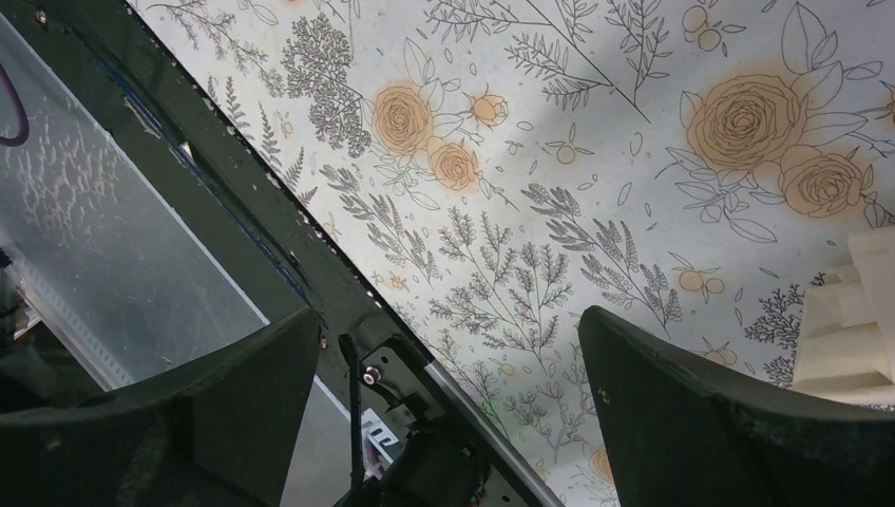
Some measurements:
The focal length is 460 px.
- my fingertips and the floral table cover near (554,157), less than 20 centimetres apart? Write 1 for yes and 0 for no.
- 1
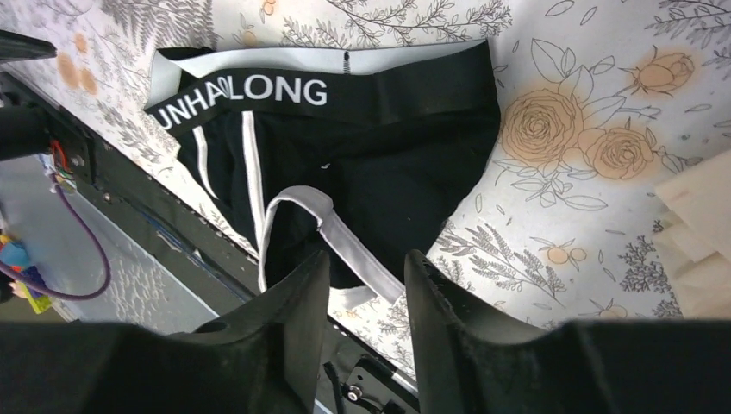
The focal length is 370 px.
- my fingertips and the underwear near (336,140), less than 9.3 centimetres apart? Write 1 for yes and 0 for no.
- 0
